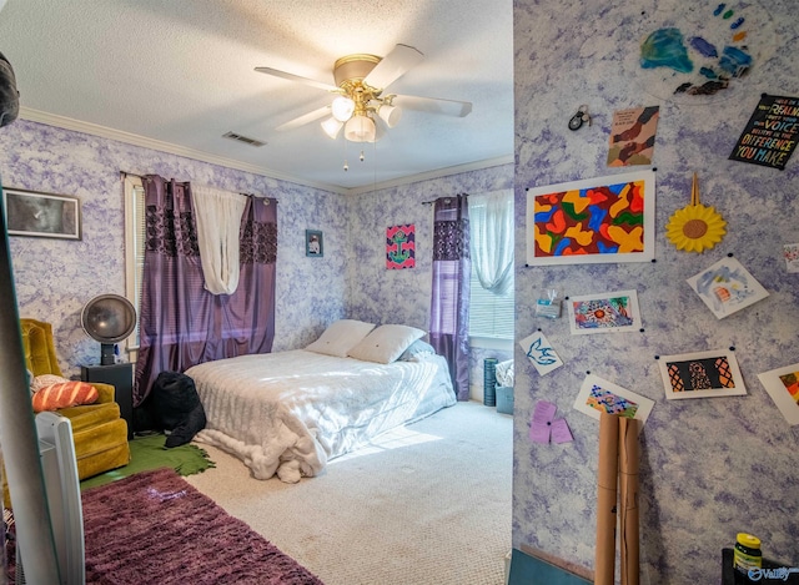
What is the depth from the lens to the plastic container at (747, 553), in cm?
93.4
